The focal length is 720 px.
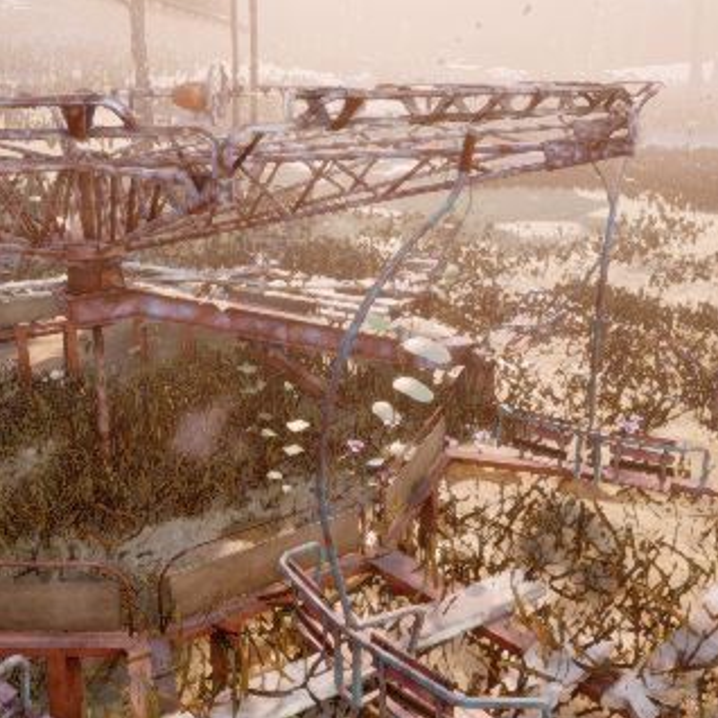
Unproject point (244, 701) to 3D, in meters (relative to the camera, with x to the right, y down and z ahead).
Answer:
(-0.68, 1.88, 4.33)

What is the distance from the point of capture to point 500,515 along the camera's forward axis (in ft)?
23.9

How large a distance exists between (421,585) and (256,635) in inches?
54.5

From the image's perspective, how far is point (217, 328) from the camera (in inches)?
312

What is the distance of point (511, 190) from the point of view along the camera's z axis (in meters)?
23.4

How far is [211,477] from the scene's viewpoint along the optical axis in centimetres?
774

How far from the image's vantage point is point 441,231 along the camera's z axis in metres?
18.5

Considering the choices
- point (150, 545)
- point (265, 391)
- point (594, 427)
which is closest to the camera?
point (594, 427)

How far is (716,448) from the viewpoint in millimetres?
9075

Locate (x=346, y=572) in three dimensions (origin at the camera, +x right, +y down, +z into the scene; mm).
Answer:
(-144, 1481, 5512)

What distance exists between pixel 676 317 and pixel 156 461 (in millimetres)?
10102

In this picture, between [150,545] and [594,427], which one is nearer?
[594,427]

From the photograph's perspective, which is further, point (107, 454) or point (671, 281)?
point (671, 281)

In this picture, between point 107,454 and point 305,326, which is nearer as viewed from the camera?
point 107,454

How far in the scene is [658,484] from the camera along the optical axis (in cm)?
553

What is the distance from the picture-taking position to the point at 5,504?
7.18 metres

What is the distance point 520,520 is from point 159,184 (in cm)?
523

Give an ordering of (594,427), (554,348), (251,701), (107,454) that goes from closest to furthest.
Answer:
(251,701)
(594,427)
(107,454)
(554,348)

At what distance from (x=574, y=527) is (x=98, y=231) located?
5248 mm

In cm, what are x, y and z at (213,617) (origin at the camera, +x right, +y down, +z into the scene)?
(-100, 166, 495)

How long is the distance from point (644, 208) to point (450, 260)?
791cm

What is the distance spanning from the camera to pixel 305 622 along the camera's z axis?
3833 millimetres

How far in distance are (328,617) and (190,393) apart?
587 centimetres
